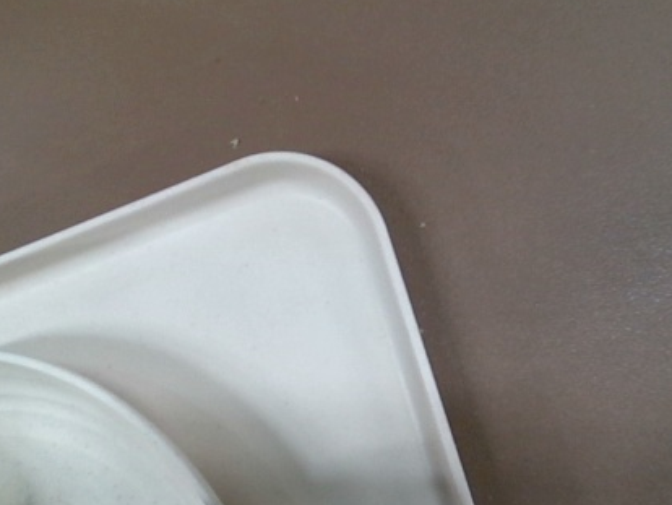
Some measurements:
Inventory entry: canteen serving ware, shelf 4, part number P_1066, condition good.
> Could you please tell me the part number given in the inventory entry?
P_1066
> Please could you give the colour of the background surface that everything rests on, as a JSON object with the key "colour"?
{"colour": "brown"}
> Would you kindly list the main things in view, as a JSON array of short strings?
["tray", "round dish", "flat surface", "small crumb-like specks"]
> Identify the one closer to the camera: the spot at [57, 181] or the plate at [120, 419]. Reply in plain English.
Closer: the plate at [120, 419]
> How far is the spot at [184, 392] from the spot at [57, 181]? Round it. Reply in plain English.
Somewhere around 9 cm.
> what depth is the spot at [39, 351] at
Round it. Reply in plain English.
Looks like 20 cm.
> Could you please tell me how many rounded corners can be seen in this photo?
One rounded corner
